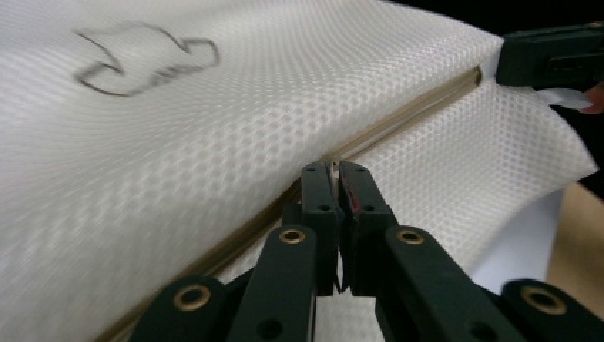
Which is farther from the spot the photo was taken from, the surface at (402, 104) or the surface at (500, 164)?
1: the surface at (402, 104)
2: the surface at (500, 164)
Answer: 2
What is the distance between the camera and the surface at (324, 207)?
1: 16.7 cm
2: 5.4 cm
3: 7.8 cm
4: 11.4 cm
Answer: 3
Estimate the distance from the camera to the surface at (504, 214).
1: 8.4 cm
2: 16.7 cm
Answer: 2
